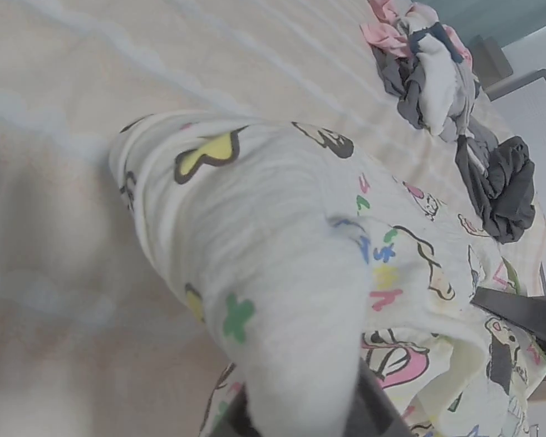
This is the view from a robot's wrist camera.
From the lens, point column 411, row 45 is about 0.420 m away.
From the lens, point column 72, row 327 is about 0.120 m away.
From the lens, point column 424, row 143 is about 0.435 m away.
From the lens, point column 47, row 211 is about 0.123 m away.
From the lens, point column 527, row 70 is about 1.247 m away.
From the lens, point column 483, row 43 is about 1.389 m away.
